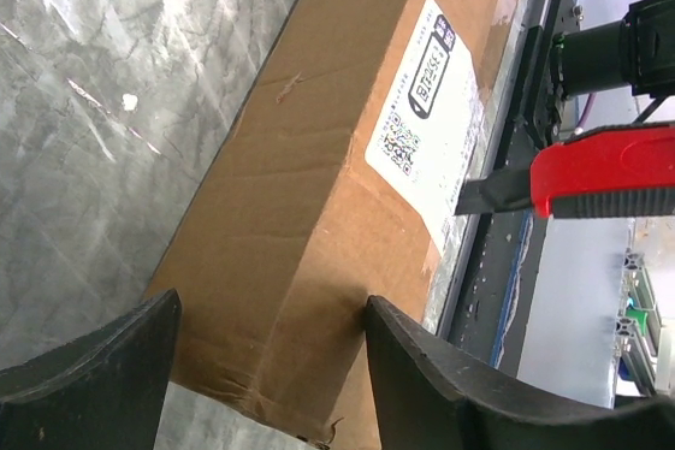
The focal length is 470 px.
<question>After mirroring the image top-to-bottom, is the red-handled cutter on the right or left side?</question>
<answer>Right</answer>
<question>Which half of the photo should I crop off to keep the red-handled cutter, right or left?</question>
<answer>Left</answer>
